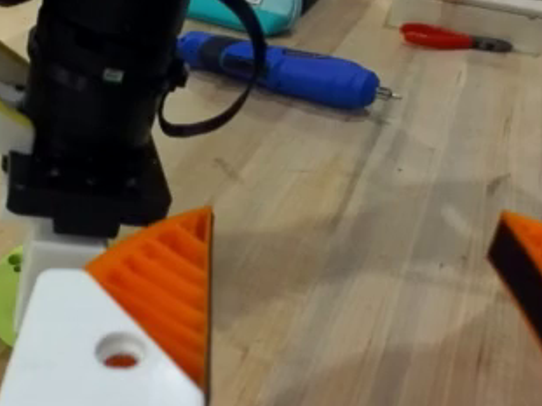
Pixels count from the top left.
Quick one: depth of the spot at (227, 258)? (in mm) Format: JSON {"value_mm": 432}
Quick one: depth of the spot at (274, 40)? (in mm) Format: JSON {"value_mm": 755}
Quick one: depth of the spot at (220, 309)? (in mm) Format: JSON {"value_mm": 394}
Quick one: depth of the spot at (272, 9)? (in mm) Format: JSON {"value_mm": 766}
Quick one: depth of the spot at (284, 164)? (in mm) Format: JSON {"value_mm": 537}
